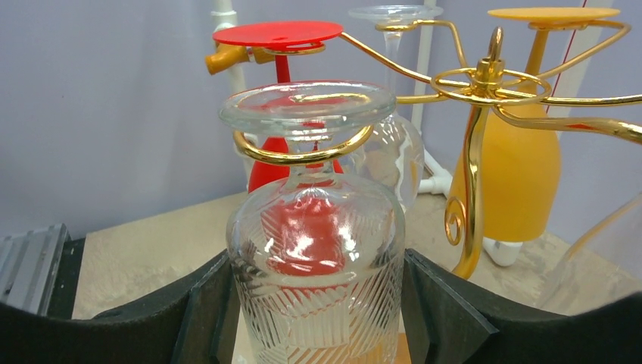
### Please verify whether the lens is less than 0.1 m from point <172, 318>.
yes

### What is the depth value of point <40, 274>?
roughly 0.478 m

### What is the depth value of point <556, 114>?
roughly 0.354 m

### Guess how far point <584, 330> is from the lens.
roughly 0.043 m

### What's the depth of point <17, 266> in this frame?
roughly 0.488 m

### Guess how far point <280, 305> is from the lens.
roughly 0.103 m

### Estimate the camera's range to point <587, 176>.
roughly 0.478 m

